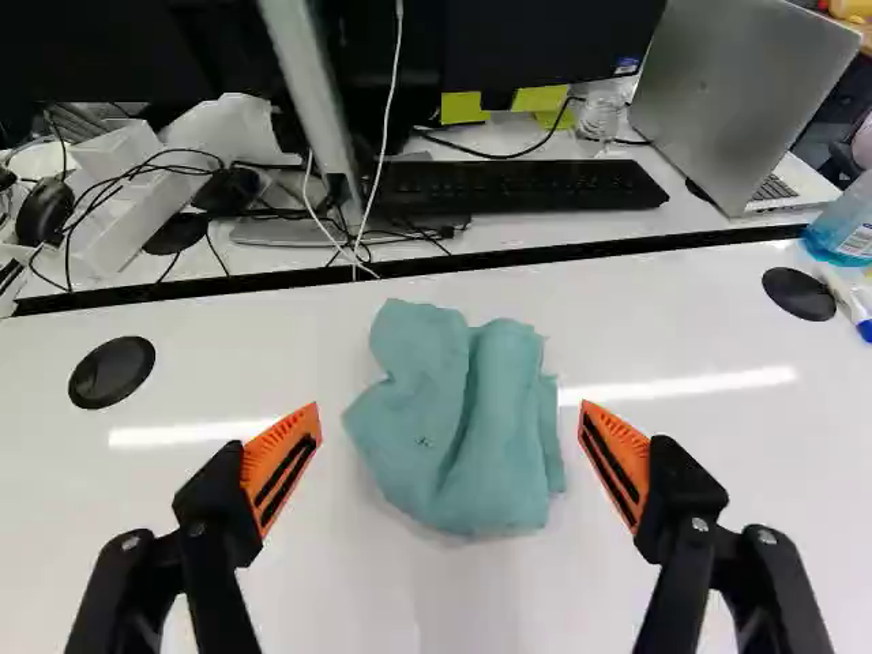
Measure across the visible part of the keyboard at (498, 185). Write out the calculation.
True size ≈ 41.8 cm
Edge pixels: (377, 189), (653, 181)
Size in the image = √((653 − 377)² + (189 − 181)²) = 276 px
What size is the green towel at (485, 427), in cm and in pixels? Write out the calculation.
True size ≈ 19.5 cm
Edge pixels: (354, 403), (557, 440)
Size in the image = √((557 − 354)² + (440 − 403)²) = 206 px
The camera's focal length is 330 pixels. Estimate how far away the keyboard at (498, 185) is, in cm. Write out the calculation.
Depth = focal length × true size / size in the image = 330 × 41.8 / 276 = 50.0 cm
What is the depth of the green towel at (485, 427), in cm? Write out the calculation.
Depth = focal length × true size / size in the image = 330 × 19.5 / 206 = 31.2 cm
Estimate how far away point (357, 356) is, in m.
0.358
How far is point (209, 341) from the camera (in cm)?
36.9
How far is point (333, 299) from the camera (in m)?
0.402
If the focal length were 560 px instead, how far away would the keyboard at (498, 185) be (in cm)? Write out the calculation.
Depth = focal length × true size / size in the image = 560 × 41.8 / 276 = 84.8 cm
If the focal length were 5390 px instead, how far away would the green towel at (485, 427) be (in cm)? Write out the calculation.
Depth = focal length × true size / size in the image = 5390 × 19.5 / 206 = 510.2 cm
